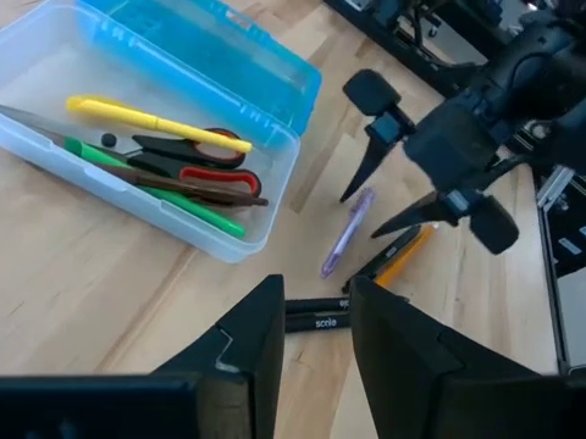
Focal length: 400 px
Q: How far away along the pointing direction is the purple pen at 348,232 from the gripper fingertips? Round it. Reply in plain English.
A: The remaining forward travel before the fingers are even with the purple pen at 348,232 is 24 centimetres.
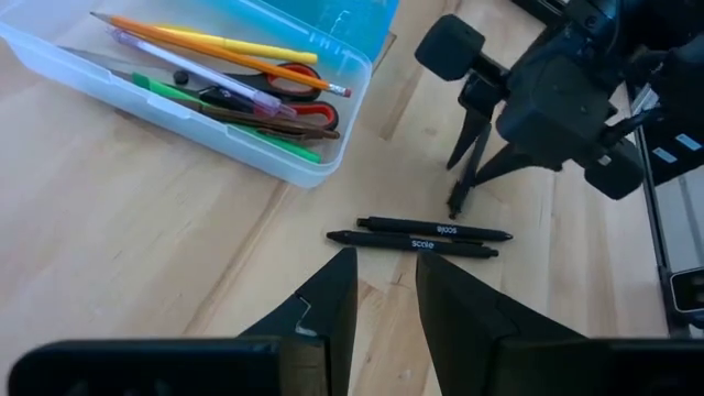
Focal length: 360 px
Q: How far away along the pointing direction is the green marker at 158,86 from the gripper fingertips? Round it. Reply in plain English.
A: The remaining forward travel before the fingers are even with the green marker at 158,86 is 14 centimetres.
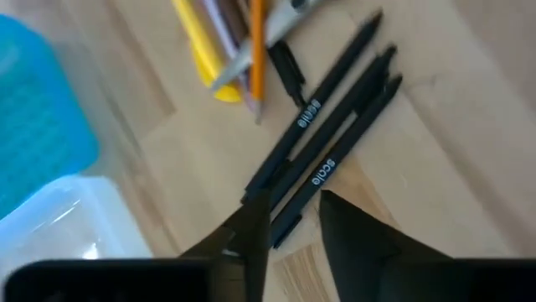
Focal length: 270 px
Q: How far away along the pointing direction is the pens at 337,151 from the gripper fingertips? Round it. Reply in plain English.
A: The remaining forward travel before the fingers are even with the pens at 337,151 is 5 centimetres.
